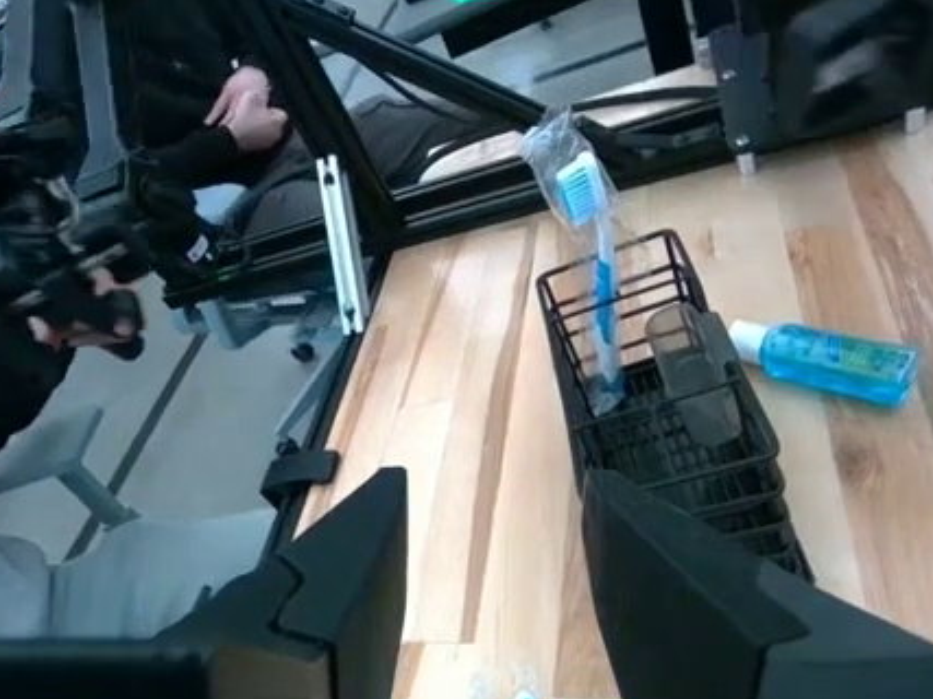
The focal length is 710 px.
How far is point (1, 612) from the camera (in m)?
0.746
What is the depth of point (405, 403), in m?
0.509
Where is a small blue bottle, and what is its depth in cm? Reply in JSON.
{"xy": [853, 365], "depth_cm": 35.2}
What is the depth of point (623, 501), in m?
0.090
